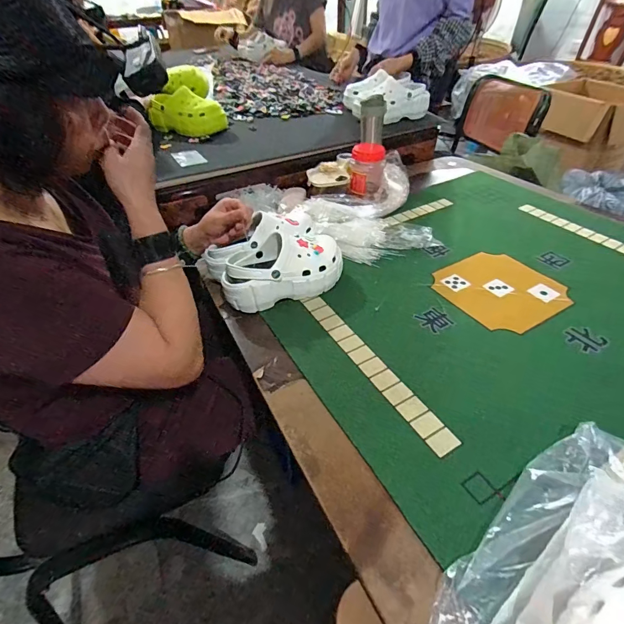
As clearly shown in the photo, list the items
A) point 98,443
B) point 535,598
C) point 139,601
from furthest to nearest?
1. point 139,601
2. point 98,443
3. point 535,598

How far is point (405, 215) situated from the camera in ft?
3.081

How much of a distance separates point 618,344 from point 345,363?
1.433 ft

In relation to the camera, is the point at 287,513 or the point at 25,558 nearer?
the point at 25,558

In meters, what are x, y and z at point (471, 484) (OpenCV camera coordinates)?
(0.195, 0.210, 0.455)

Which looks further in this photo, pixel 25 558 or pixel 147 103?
pixel 147 103

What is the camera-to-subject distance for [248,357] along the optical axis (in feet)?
2.036

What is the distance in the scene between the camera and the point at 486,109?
2271mm

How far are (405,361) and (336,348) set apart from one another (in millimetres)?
115

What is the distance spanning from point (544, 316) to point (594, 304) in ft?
0.342

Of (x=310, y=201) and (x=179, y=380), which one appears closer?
(x=179, y=380)

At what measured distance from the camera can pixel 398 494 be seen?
44.9 centimetres

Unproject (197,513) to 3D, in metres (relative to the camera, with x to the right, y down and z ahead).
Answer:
(-0.314, 0.552, 1.021)

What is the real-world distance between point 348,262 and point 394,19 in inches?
37.42

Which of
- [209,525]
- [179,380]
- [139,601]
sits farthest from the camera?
[209,525]

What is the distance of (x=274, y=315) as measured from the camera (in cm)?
69.6

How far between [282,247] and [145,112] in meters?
0.791

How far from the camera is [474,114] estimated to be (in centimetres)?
233.4

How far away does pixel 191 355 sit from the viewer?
525 millimetres

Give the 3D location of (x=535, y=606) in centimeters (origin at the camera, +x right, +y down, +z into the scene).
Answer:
(20.8, 27.4, 34.7)

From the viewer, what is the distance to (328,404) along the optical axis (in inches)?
21.62

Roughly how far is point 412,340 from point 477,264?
26.2 centimetres

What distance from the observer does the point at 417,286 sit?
73.5 cm
